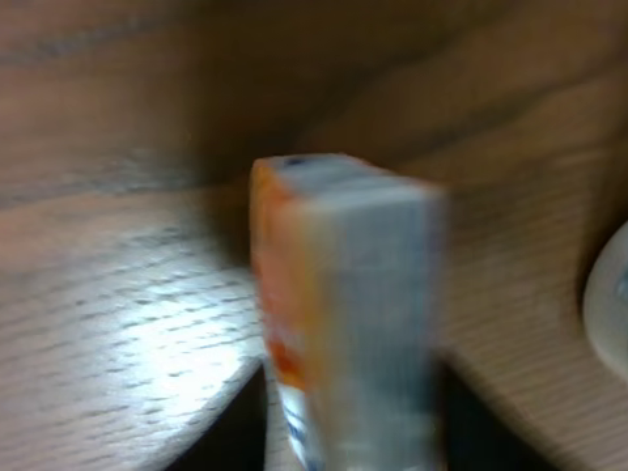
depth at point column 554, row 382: 14.8 cm.
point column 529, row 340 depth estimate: 14.1 cm.
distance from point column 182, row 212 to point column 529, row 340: 11.9 cm.
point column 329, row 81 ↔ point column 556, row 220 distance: 8.3 cm.
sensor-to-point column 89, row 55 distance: 9.9 cm.
